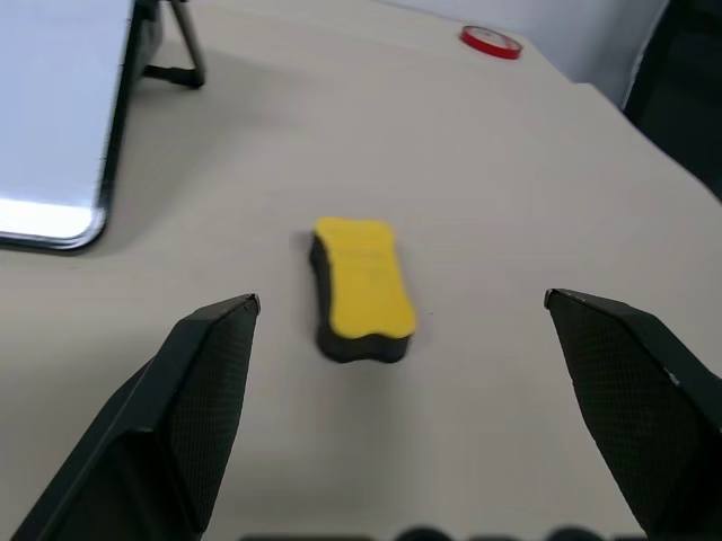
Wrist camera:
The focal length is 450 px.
So how far away from us is point column 340, row 262 in this picture?
A: 11.8 in
B: 7.4 in
Answer: B
Give me the depth of point column 275, row 247.
A: 8.2 in
B: 35.2 in
C: 16.9 in
D: 3.9 in
Answer: A
does the camera sit more than 46 in from point column 490, row 56
A: No
B: Yes
Answer: A
Find the distance between point column 227, row 316 and the camera.
A: 2.0 in
B: 3.3 in
C: 1.2 in
Answer: B
